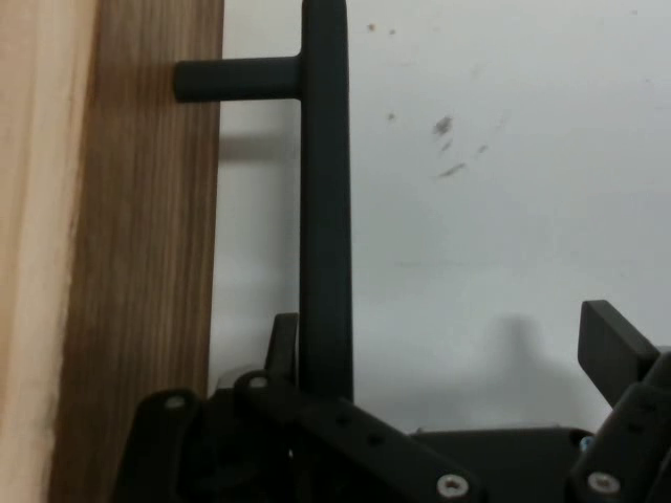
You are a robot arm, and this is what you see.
### Could you estimate how far the spot at (x=380, y=288) is from the camera? Tell me briefly.
The distance between the lens and the spot at (x=380, y=288) is 24.1 cm.

### Could you estimate how far the spot at (x=393, y=48) is from the camera? Tell me briefly.
The distance between the lens and the spot at (x=393, y=48) is 27.1 cm.

### Could you estimate how far the spot at (x=370, y=235) is from the camera? Tell me briefly.
The distance between the lens and the spot at (x=370, y=235) is 24.8 cm.

### Could you estimate how far the spot at (x=631, y=133) is from the camera? Tell me briefly.
The distance between the lens and the spot at (x=631, y=133) is 25.0 cm.

### Could you estimate how far the spot at (x=260, y=322) is from the camera? Tell me briefly.
The distance between the lens and the spot at (x=260, y=322) is 24.1 cm.

### Could you estimate how far the spot at (x=482, y=467) is from the camera? Tell me briefly.
The distance between the lens and the spot at (x=482, y=467) is 10.8 cm.

### How long would a straight line from the spot at (x=380, y=288) to the spot at (x=645, y=73) be? Tell me briefly.
A string stretched from the spot at (x=380, y=288) to the spot at (x=645, y=73) would measure 13.8 cm.

